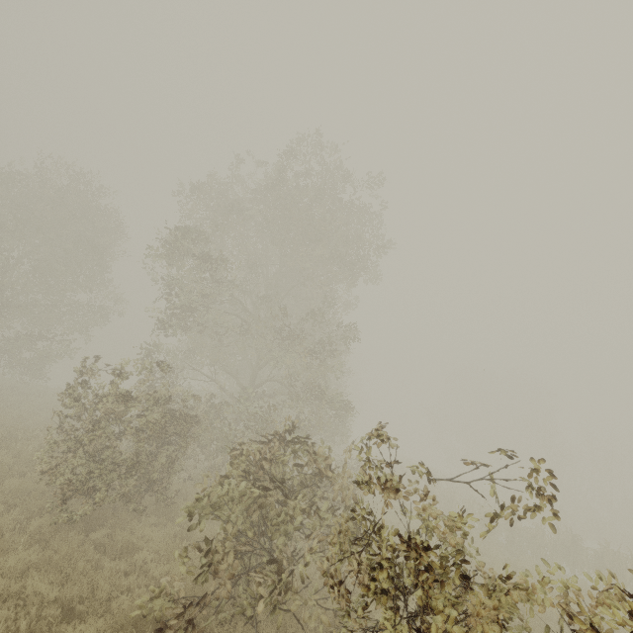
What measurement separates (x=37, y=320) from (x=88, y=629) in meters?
24.7

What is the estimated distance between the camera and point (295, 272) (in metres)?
20.0

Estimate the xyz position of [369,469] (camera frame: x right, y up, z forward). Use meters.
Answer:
(0.47, -1.36, 2.82)

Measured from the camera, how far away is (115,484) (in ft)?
29.1

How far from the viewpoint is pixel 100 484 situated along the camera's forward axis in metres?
7.48

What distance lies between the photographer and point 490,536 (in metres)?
15.5

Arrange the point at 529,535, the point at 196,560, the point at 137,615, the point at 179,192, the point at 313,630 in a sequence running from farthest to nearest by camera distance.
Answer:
the point at 179,192 > the point at 529,535 > the point at 196,560 > the point at 313,630 > the point at 137,615

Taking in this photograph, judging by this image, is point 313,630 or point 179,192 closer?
point 313,630

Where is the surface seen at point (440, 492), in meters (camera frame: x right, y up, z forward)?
(8.38, -11.85, 21.36)

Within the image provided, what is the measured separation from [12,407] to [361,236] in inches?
838

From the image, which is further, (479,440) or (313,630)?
(479,440)

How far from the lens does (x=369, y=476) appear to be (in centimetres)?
266

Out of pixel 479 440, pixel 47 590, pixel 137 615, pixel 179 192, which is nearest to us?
pixel 137 615

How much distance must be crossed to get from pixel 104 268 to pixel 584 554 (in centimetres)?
3196

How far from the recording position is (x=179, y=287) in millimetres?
14000

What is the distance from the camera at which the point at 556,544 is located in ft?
52.0

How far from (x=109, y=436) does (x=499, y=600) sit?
29.4 feet

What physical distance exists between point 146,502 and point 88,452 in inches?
126

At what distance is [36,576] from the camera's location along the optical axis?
515 centimetres

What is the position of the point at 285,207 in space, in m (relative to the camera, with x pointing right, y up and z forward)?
(-1.70, 5.95, 17.23)

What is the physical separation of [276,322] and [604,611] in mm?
20670

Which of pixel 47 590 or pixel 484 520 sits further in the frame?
pixel 484 520
